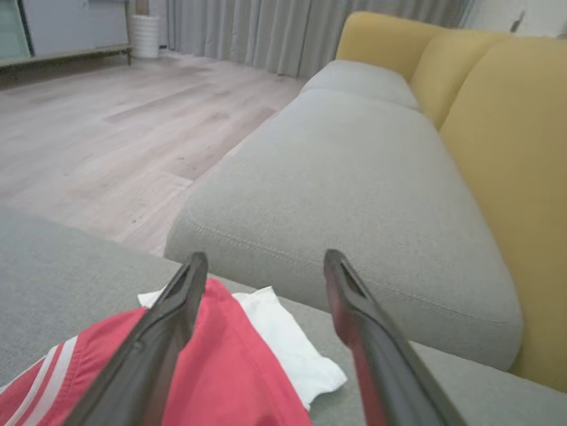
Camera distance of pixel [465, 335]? 393 millimetres, roughly.
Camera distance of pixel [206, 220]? 441 millimetres, roughly.
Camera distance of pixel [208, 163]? 1308 millimetres, roughly.
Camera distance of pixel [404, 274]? 410 millimetres, roughly.
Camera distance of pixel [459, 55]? 1259 millimetres, roughly.
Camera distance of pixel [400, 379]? 67 millimetres, roughly.
